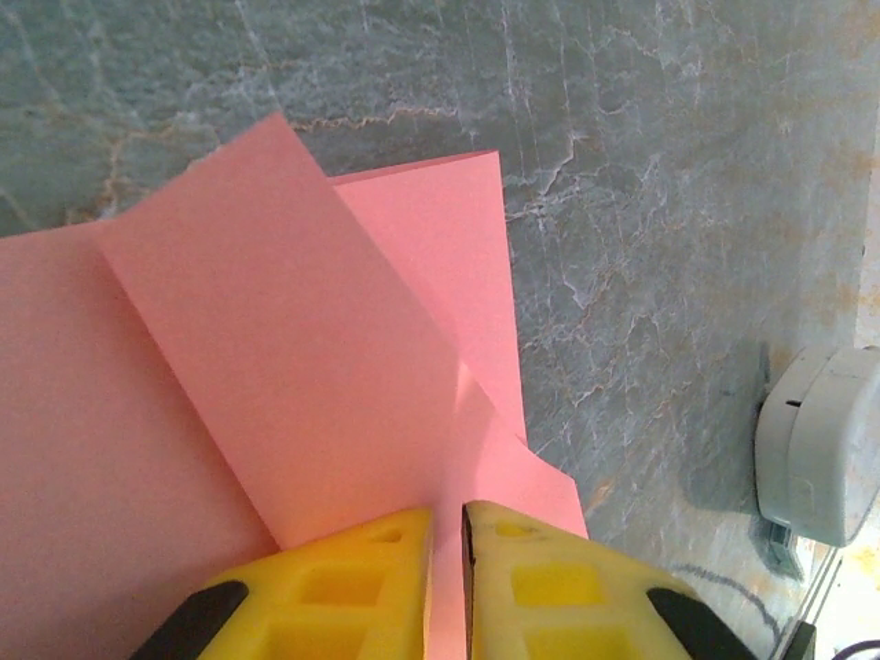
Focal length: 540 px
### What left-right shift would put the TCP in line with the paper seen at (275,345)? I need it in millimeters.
Left by 22 mm

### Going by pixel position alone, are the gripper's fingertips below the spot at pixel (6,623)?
No

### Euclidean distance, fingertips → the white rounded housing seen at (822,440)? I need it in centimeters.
24.2 cm

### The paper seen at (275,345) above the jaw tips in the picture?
Yes

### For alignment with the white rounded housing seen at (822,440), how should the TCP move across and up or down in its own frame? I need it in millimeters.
Right by 180 mm; down by 84 mm

